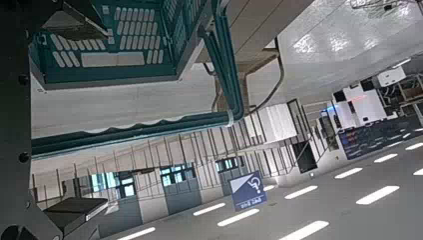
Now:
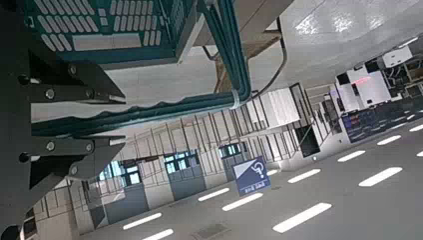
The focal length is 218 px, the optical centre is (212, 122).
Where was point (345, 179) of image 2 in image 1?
[342, 196]
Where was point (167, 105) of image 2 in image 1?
[167, 123]
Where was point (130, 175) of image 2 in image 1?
[124, 187]
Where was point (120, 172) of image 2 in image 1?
[114, 184]
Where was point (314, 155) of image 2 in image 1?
[311, 171]
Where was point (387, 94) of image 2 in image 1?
[383, 112]
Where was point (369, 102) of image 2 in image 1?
[365, 120]
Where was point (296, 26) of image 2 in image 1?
[294, 45]
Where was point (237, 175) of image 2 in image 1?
[234, 190]
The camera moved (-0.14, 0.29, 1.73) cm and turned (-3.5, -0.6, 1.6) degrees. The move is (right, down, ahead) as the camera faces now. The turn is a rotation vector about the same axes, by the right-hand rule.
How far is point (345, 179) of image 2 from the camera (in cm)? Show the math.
Match in image 1: (342, 196)
Lens distortion: small
With the camera's turn undone = (342, 196) rotated by (3.5, 0.6, -1.6) degrees = (345, 178)
Disparity in y = 178 − 179 = -1 px, too small to triangulate
Depth by eye ≈ 496.9 cm
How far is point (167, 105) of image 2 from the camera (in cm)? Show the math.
Match in image 1: (167, 123)
Lens distortion: small
With the camera's turn undone = (167, 123) rotated by (3.5, 0.6, -1.6) degrees = (169, 111)
Disparity in y = 111 − 105 = 6 px, too small to triangulate
Depth by eye ≈ 16.0 cm
